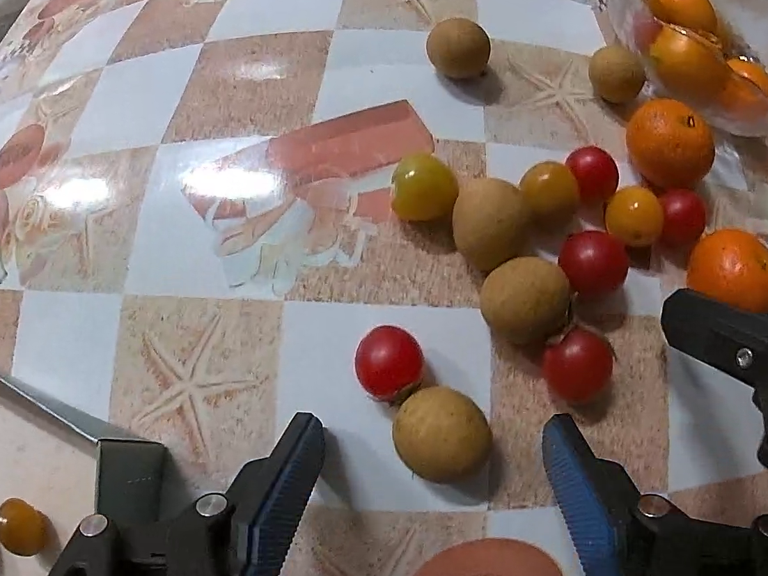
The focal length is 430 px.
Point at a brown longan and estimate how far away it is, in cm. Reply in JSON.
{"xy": [443, 444], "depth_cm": 10.6}
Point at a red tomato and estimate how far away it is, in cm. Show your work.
Position in the image: (388, 361)
Endpoints: (364, 389), (415, 338)
Size in pixels = √((415 - 364)² + (389 - 338)²) = 72 px
Physical size ≈ 2.0 cm
Distance from the camera = focal length × physical size / size in pixels = 430 × 2.0 / 72 = 11.9 cm
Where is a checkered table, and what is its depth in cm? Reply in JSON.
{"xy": [81, 224], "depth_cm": 13.2}
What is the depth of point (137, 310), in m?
0.127
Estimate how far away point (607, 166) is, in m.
0.134
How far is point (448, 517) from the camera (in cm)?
11.9
